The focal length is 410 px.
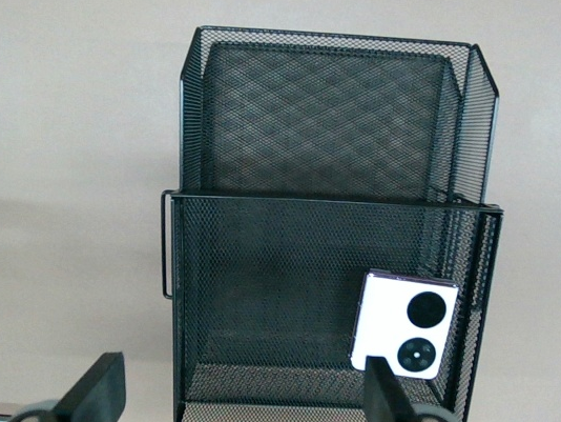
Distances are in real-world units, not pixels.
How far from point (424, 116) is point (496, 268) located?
19.9 centimetres

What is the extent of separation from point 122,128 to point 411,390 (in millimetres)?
399

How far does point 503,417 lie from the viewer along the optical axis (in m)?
0.514

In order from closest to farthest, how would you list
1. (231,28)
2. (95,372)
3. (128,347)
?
(95,372) < (231,28) < (128,347)

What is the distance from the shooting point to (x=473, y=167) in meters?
0.345

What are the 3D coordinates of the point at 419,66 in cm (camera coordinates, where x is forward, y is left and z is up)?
(42.5, -14.5, 15.0)

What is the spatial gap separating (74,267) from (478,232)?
16.61 inches

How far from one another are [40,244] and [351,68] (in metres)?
0.395

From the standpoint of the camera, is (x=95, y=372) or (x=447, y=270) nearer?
(x=95, y=372)

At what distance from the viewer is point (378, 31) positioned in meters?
0.420

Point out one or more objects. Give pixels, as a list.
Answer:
- basket [334, 41]

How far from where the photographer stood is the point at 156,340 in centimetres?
48.2

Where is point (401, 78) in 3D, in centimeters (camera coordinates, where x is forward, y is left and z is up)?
(42.7, -12.7, 13.9)

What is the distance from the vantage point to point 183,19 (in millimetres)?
412

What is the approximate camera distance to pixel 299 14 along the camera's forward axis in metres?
0.414

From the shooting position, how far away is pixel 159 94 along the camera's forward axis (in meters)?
0.426

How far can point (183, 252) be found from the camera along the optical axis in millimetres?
325

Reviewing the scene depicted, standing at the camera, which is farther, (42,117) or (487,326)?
(487,326)
